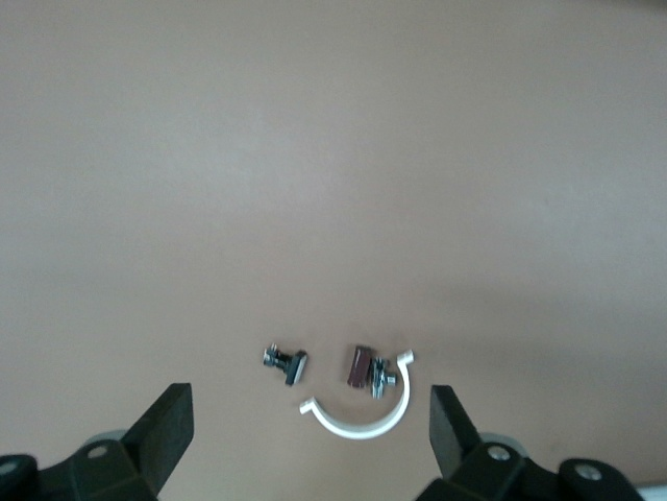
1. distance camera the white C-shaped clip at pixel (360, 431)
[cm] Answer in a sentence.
Relative to the camera, the white C-shaped clip at pixel (360, 431) sits at a depth of 64.1 cm.
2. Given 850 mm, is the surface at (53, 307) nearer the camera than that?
yes
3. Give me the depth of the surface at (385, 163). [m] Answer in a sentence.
Looking through the camera, the surface at (385, 163) is about 0.609 m away.
